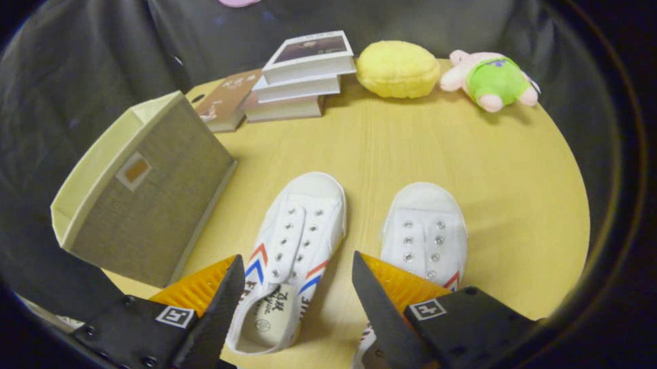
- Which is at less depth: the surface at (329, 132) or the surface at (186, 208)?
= surface at (186, 208)
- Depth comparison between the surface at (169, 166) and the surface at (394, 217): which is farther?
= surface at (169, 166)
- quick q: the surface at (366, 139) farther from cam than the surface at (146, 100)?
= No
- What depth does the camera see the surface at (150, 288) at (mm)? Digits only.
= 219
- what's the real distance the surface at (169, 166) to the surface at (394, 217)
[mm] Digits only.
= 267
